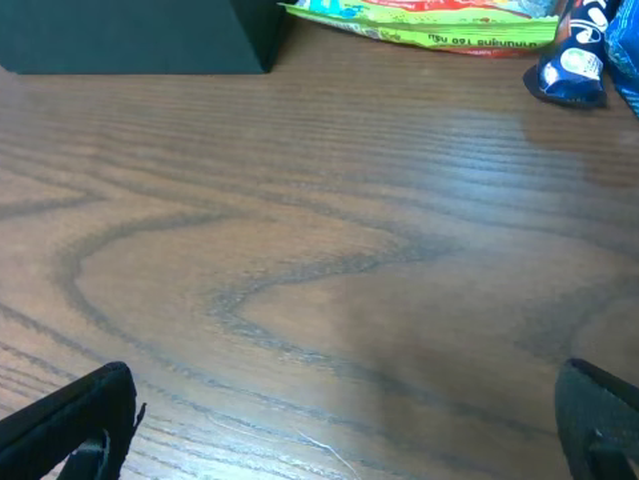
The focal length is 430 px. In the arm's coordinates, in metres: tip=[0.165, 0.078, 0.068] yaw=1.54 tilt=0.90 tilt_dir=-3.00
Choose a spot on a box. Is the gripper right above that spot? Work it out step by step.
Box: at (41, 35)
Going straight down, the gripper lands at: (381, 420)
Offset right in the image ≈ -0.199 m
Offset up in the image ≈ 0.217 m
Image right, in the arm's axes = (cos(yaw), sin(yaw)) = (cos(1.54), sin(1.54)) = (0.031, 1.000)
Image up, in the arm's axes = (-sin(yaw), cos(yaw)) = (-1.000, 0.031)
Move = offset right × image right + offset up × image up = -0.199 × (0.031, 1.000) + 0.217 × (-1.000, 0.031) = (-0.223, -0.192) m
Goal = tip + move = (0.165, 0.078) + (-0.223, -0.192) = (-0.058, -0.114) m
Distance to move = √((-0.223)² + (-0.192)²) = 0.294 m
Lined up (within 0.02 m)? 0.294 ≥ 0.02, so no
